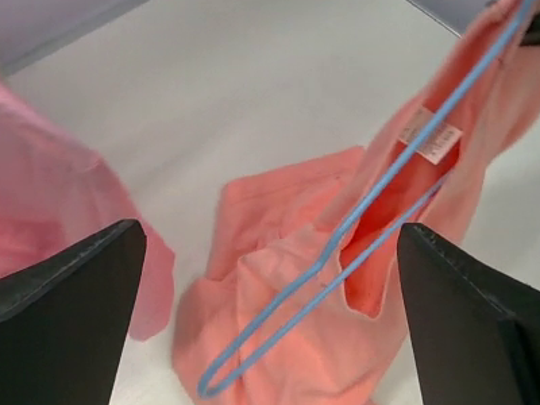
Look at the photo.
How far into the scene is the spot at pixel (x=195, y=394), counting from the camera, in centimeters? Answer in JSON.
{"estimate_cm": 47.6}
how far away is the spot at pixel (x=212, y=74) from the camera in this shot
In centimeters, please. Answer in JSON.
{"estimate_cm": 67.8}
I'd like the distance from the camera to the t-shirt @ (x=307, y=353). In centimeters, please. Answer in JSON.
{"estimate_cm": 45.6}
Say which is nearer to the lens: the spot at pixel (x=505, y=261) or the spot at pixel (x=517, y=27). Answer in JSON.
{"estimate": "spot at pixel (x=517, y=27)"}
Does the spot at pixel (x=213, y=213) or the spot at pixel (x=158, y=327) sit farther from the camera? Answer in JSON.
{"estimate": "spot at pixel (x=213, y=213)"}
